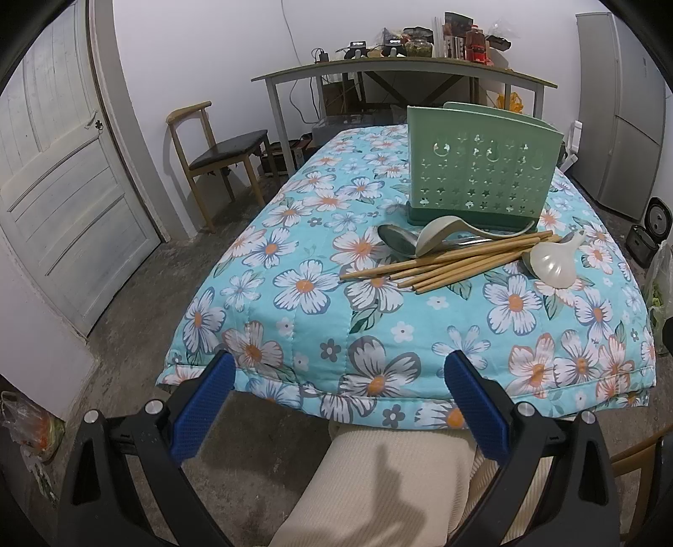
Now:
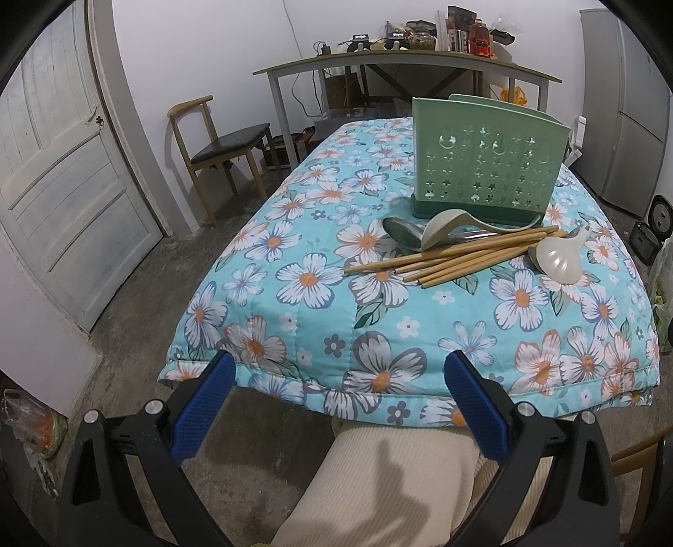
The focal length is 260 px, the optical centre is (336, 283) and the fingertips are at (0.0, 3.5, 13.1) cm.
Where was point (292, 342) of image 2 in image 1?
[289, 347]
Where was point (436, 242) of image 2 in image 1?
[430, 249]
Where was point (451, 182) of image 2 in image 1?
[445, 189]
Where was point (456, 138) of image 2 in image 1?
[450, 145]
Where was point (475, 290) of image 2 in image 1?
[469, 296]
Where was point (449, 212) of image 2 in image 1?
[444, 219]
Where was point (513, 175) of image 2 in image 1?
[507, 182]
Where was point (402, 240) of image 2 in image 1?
[397, 247]
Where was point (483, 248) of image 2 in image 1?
[477, 254]
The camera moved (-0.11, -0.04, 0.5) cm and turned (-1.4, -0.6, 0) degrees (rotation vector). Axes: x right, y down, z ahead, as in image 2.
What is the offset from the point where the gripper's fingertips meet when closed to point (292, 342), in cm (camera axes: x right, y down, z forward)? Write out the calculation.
Match in image 1: (289, 347)
Lens distortion: small
Corrected for the turn = (289, 347) rotated by (1.4, 0.6, 0) degrees = (292, 340)
Disparity in y = 340 − 342 = -2 px, too small to triangulate
Depth by eye ≈ 22.1 cm
Right of the camera ≈ -3.8 cm
Down from the camera ≈ 5.2 cm
From the fingertips = (right, down, depth) − fingertips = (-3.8, 5.2, 22.1) − (0.0, 3.5, 13.1) = (-3.8, 1.7, 9.0) cm
Between the fingers? no
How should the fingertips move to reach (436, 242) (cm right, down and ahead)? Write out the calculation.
Match in image 1: (430, 249)
Lens distortion: small
Corrected for the turn = (430, 249) rotated by (1.4, 0.6, 0) degrees = (433, 242)
Disparity in x = 433 − 436 = -3 px, too small to triangulate
Depth by eye ≈ 24.2 cm
Right of the camera ≈ 9.9 cm
Down from the camera ≈ -4.0 cm
From the fingertips = (right, down, depth) − fingertips = (9.9, -4.0, 24.2) − (0.0, 3.5, 13.1) = (9.9, -7.5, 11.1) cm
Between the fingers? no
